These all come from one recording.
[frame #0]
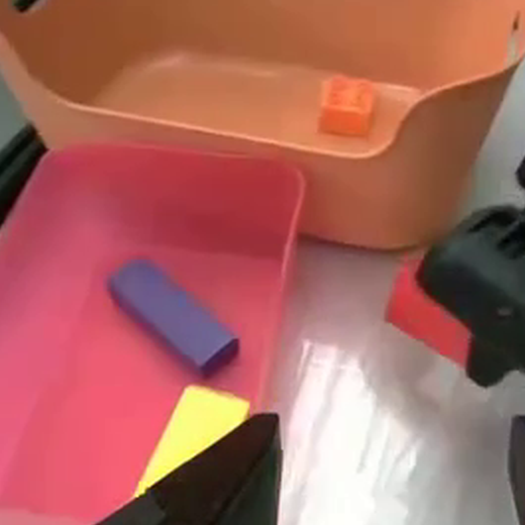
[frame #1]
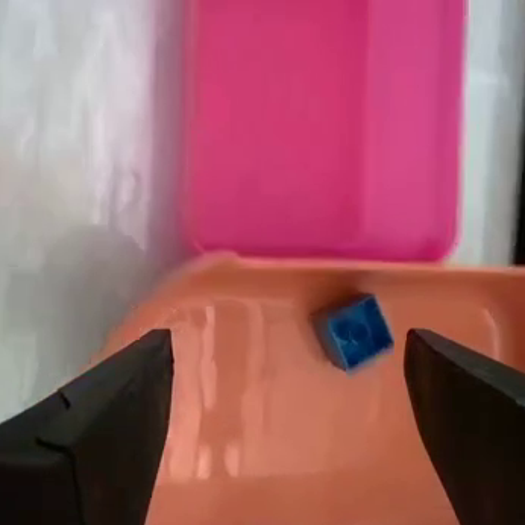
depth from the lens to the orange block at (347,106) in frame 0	40.6 centimetres
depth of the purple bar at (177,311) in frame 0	31.2 centimetres
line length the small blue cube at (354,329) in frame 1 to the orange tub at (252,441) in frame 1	8.2 centimetres
